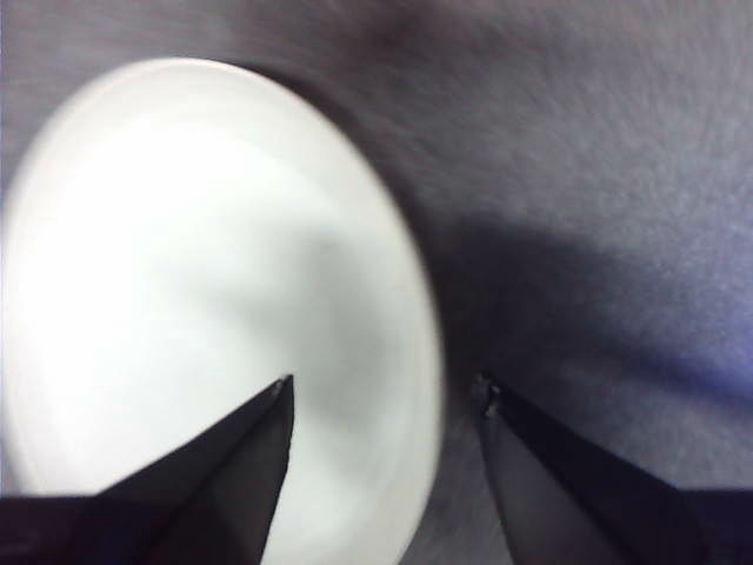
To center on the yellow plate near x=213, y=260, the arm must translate left.
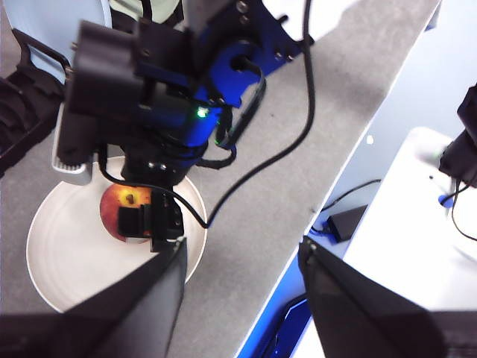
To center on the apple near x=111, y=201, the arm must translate left.
